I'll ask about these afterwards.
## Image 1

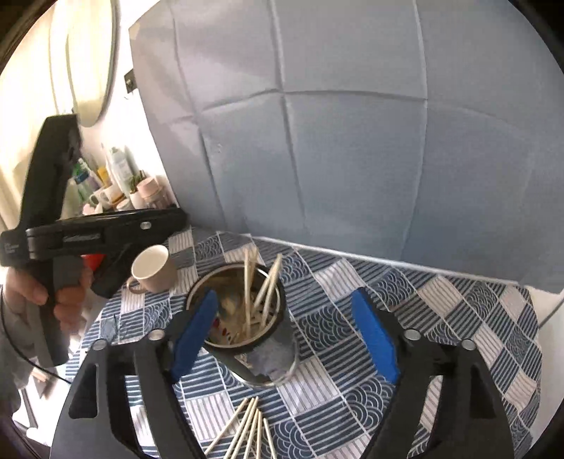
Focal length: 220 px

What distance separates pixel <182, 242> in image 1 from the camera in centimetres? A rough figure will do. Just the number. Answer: 55
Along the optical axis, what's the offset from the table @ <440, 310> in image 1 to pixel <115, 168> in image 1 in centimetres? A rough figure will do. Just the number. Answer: 22
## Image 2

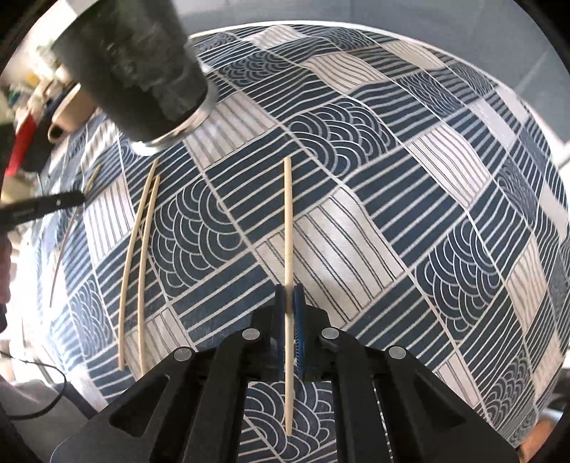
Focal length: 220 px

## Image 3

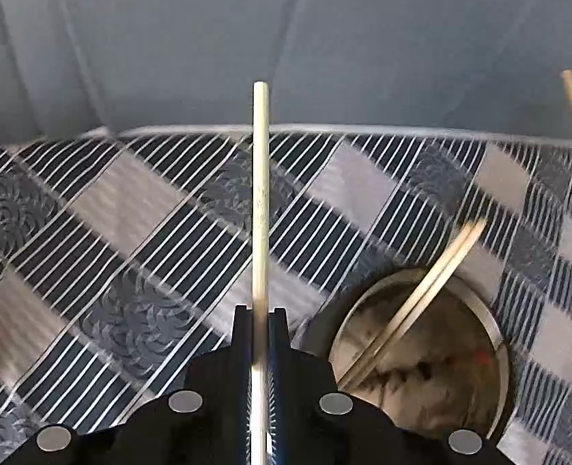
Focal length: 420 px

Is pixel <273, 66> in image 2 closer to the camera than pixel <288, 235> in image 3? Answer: Yes.
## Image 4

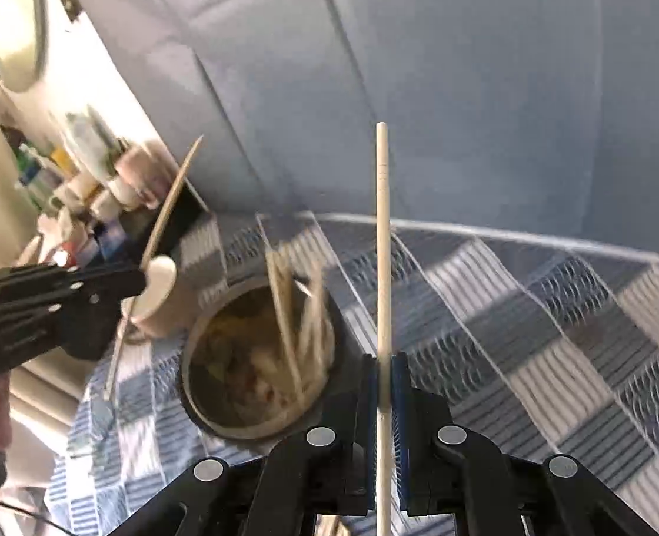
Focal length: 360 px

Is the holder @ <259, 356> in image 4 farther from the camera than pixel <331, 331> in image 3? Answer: Yes.
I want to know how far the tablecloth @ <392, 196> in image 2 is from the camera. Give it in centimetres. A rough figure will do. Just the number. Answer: 14
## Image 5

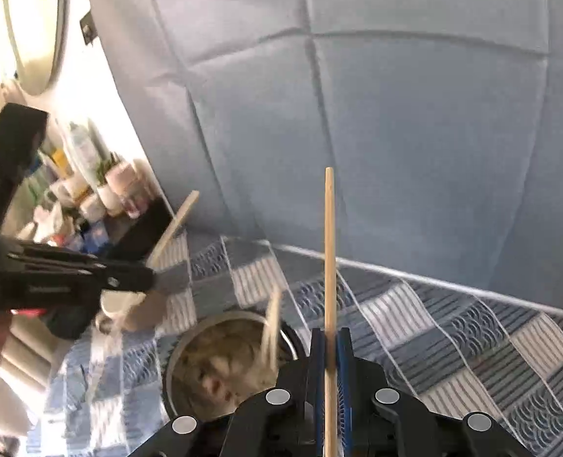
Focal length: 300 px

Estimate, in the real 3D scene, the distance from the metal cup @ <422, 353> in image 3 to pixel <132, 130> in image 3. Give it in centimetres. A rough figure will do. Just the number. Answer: 31
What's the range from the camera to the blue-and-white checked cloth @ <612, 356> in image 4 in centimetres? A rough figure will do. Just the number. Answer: 25
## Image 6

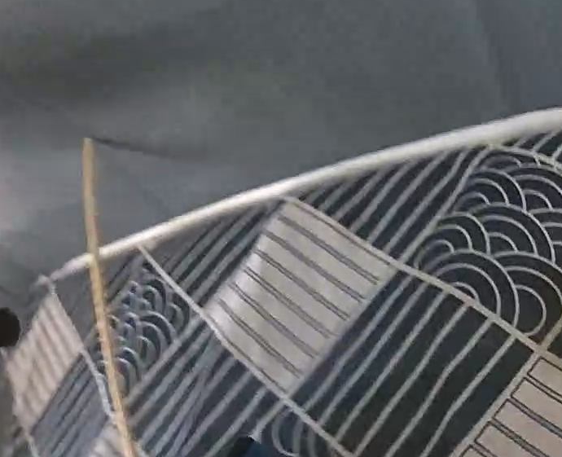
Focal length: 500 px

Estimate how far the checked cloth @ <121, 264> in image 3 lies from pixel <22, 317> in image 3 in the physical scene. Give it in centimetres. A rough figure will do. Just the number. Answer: 9
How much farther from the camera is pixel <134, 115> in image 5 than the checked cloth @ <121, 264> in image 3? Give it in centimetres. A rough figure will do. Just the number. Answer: 14
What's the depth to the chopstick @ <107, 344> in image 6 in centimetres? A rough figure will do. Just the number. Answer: 28
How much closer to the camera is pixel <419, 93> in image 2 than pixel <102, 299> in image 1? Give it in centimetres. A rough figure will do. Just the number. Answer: 23
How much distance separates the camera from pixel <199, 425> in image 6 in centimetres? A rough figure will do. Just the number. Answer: 21
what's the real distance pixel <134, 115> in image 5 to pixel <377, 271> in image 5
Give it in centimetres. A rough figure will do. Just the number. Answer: 48
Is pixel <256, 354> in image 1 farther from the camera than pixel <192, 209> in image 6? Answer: No.
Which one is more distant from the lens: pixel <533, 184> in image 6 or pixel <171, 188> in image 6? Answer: pixel <171, 188> in image 6
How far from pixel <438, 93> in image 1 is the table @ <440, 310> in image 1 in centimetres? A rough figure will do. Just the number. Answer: 35
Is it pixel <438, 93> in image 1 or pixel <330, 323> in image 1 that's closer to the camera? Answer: pixel <438, 93> in image 1
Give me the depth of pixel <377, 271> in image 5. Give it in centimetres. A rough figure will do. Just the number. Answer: 41
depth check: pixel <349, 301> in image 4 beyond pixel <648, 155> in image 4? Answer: Yes.
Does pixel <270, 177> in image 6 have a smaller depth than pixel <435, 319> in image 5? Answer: Yes.
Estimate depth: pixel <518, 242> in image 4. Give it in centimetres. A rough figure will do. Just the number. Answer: 36
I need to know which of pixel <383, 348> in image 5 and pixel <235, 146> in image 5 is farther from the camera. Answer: pixel <235, 146> in image 5
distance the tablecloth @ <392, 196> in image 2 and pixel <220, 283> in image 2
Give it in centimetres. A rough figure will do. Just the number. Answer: 13
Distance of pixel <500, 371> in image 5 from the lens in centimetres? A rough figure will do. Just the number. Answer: 25
